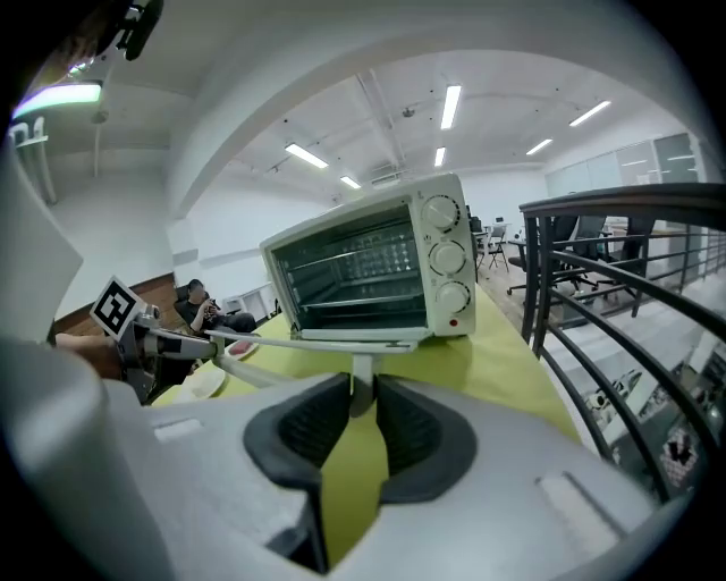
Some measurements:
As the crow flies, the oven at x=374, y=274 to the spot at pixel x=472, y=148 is 6542 mm.
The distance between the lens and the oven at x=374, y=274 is 558 mm.
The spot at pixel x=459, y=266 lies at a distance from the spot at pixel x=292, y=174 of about 4911 mm.
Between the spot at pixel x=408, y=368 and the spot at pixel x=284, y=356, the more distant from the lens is the spot at pixel x=284, y=356.
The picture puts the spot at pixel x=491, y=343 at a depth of 250 mm.
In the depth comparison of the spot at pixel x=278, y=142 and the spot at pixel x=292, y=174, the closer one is the spot at pixel x=278, y=142.
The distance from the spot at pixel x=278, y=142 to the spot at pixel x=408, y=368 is 3992 mm.
